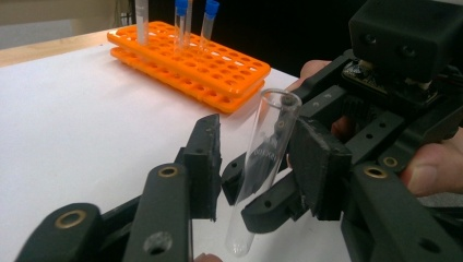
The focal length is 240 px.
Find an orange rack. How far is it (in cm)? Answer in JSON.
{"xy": [217, 74], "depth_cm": 32.8}
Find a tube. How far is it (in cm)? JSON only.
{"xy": [276, 114], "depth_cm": 8.8}
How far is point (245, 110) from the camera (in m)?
0.36
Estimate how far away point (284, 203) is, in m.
0.10
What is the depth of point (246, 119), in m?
0.34
